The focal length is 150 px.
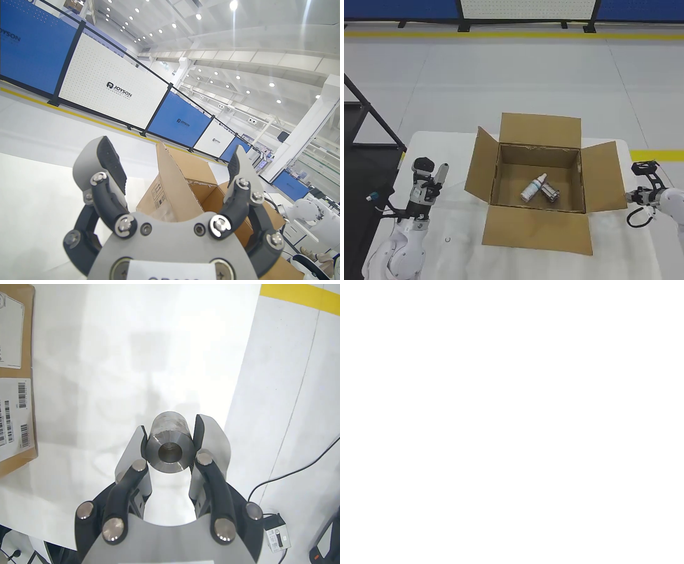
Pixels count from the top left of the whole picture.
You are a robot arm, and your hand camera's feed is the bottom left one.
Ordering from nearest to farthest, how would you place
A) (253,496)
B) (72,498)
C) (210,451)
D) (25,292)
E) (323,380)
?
1. (210,451)
2. (25,292)
3. (72,498)
4. (323,380)
5. (253,496)

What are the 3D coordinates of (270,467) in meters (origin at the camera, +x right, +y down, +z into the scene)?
(0.509, 0.230, 0.752)

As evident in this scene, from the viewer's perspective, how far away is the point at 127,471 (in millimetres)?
80

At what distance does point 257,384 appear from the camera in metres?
0.662

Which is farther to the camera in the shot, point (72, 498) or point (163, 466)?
point (72, 498)

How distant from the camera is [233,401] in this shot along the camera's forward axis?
696 millimetres

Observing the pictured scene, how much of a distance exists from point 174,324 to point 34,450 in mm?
271

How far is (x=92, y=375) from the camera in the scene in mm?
196

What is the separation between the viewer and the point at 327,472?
76.0cm

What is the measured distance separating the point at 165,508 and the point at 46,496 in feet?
0.666

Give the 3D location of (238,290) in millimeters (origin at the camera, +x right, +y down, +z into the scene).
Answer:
(77, -150, 158)

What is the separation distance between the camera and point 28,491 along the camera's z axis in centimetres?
25.6

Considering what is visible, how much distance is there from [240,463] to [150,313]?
0.779 metres

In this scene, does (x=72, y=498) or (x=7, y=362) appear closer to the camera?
(x=7, y=362)

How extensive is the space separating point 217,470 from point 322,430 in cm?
97.6

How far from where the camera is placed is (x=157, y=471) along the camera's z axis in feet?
0.729

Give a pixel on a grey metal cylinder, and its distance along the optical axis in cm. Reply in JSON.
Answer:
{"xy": [169, 441], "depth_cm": 9.8}

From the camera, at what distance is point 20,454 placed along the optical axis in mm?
218
